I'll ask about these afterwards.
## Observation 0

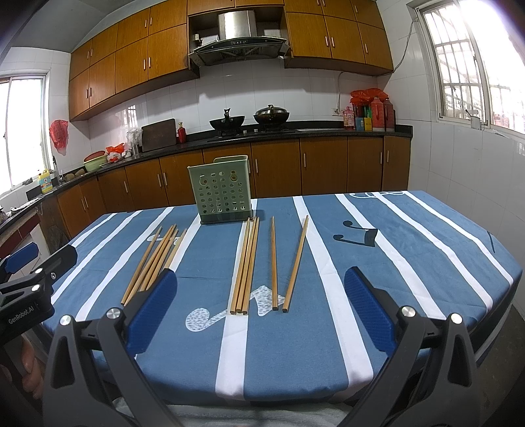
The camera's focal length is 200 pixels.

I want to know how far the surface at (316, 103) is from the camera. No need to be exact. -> 1.8 meters
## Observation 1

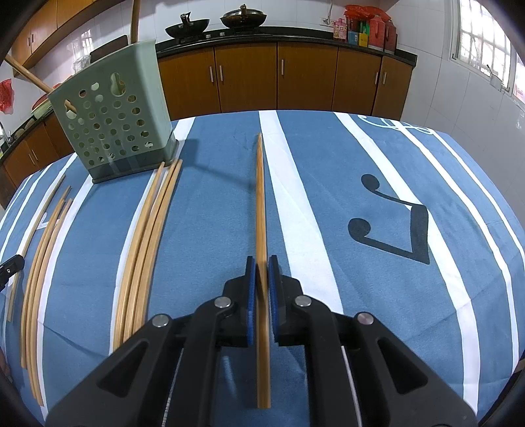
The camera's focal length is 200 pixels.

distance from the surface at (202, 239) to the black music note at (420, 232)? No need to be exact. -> 0.2 meters
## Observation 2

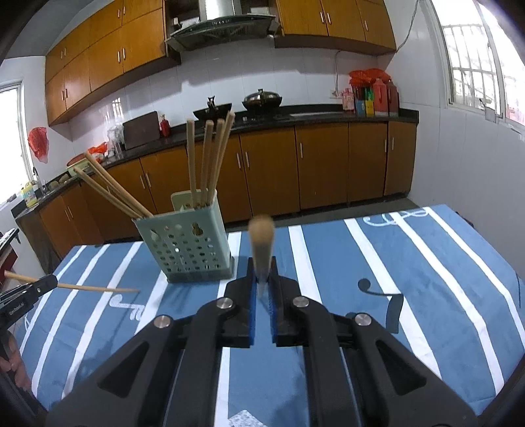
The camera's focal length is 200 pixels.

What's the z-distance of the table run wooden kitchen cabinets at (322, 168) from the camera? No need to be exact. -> 1.4 meters
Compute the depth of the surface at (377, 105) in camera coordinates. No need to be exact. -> 1.4 meters
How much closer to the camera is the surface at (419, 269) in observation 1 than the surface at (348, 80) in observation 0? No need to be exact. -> 1.6 meters
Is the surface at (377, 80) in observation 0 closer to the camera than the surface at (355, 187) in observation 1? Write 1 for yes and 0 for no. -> 0
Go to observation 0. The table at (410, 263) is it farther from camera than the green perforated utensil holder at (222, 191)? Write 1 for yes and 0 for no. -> 0
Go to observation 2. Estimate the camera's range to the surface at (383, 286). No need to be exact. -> 0.3 meters
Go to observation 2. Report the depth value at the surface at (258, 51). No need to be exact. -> 1.4 meters
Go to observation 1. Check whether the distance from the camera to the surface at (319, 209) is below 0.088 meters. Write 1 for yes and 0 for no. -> 0
